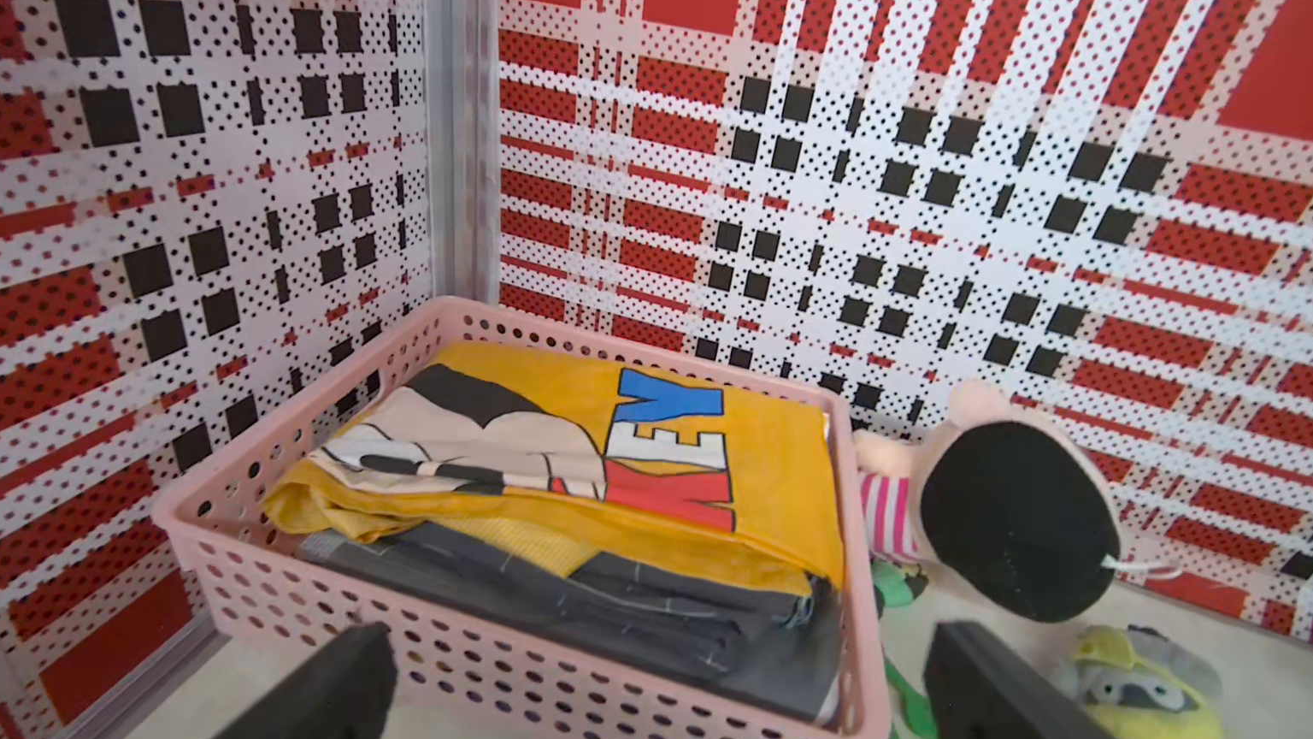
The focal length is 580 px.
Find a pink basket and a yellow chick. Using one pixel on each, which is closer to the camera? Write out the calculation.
Pink basket: at (623, 715), depth ≈ 25.4 cm
Yellow chick: at (1136, 680), depth ≈ 30.7 cm
Comparison: 25.4 < 30.7
Closer to the camera: pink basket
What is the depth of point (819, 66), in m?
0.400
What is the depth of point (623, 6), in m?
0.419
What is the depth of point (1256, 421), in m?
0.412
